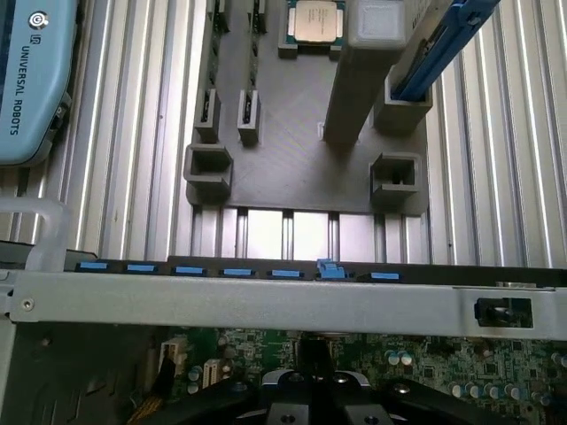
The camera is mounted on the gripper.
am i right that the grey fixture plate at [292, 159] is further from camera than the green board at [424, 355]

Yes.

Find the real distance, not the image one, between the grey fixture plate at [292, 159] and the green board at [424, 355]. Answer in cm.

Close to 18.9 cm.

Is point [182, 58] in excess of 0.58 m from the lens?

No.

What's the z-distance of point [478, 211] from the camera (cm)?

It's 30.3 cm away.

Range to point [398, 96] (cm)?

Maybe 27.8 cm.

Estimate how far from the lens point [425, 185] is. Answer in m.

The depth is 0.306 m.

